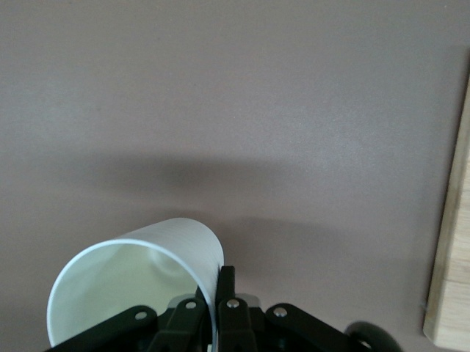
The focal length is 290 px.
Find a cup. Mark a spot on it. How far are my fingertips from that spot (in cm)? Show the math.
Where the fingertips would meet: pixel (217, 280), depth: about 16.4 cm
Cup: pixel (157, 263), depth: about 20.2 cm
Forward = object depth - fingertip depth = 20.2 - 16.4 = 3.8 cm
Right of the fingertips: about -4.6 cm
Down from the fingertips: about 0.2 cm
Total distance = sqrt(forward^2 + right^2 + down^2) = sqrt(3.8^2 + (-4.6)^2 + 0.2^2) = 6.0 cm
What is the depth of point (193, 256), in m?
0.131
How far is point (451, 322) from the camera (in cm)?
21.8
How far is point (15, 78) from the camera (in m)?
0.243
